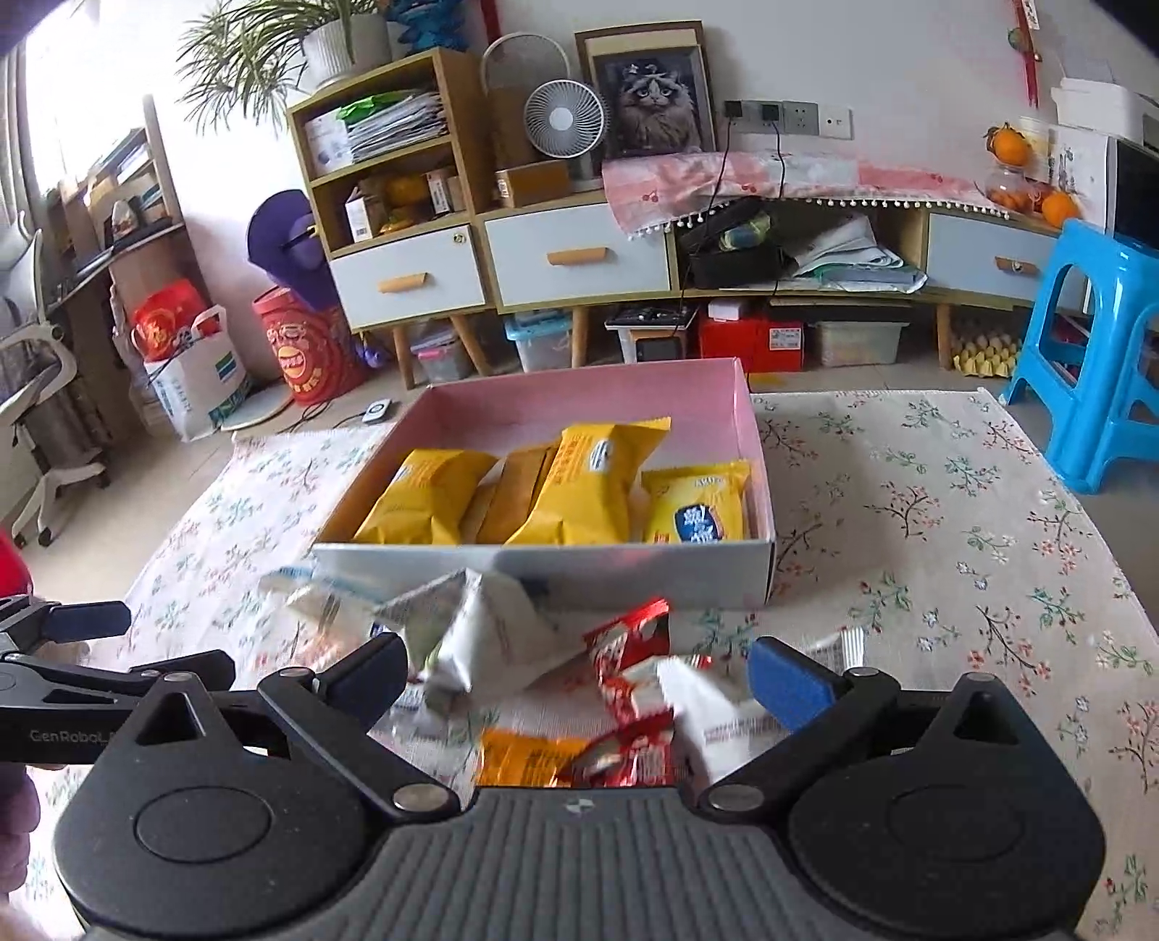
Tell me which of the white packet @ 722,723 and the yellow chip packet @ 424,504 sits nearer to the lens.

the white packet

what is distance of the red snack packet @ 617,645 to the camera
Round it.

0.22m

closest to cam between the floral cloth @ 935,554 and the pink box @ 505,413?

the floral cloth

